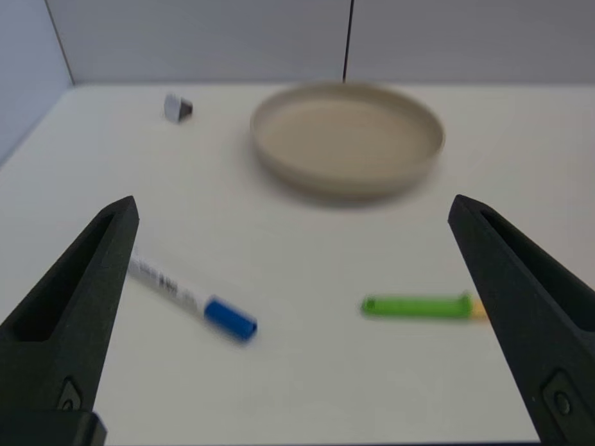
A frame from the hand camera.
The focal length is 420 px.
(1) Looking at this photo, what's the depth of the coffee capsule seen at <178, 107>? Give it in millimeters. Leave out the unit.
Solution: 523
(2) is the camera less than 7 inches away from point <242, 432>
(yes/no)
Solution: no
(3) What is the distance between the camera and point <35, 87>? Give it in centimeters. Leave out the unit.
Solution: 51.3
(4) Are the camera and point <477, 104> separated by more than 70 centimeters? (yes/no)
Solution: no
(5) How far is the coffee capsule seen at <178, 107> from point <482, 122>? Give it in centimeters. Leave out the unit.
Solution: 38.8
